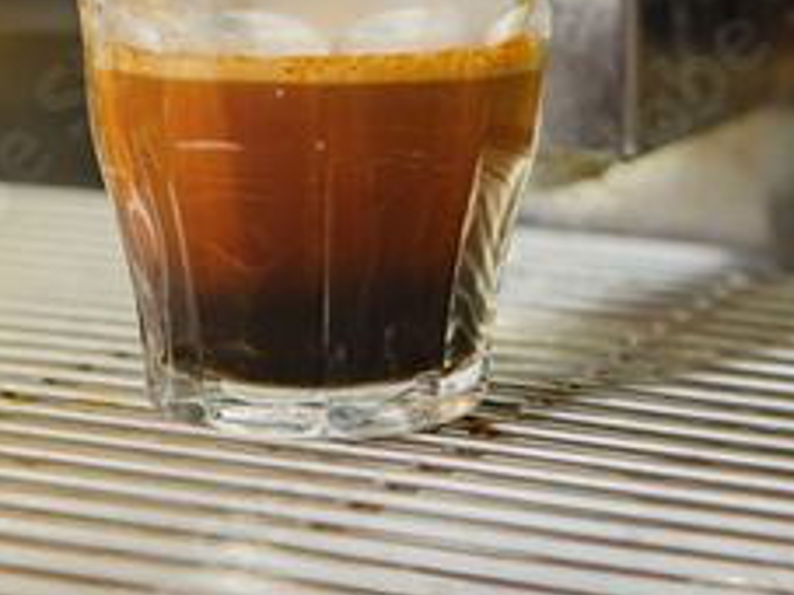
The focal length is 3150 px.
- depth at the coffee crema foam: 15 inches
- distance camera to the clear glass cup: 15 inches
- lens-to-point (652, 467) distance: 14 inches
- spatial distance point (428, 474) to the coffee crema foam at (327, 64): 2 inches
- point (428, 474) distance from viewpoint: 14 inches
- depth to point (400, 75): 15 inches
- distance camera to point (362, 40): 15 inches
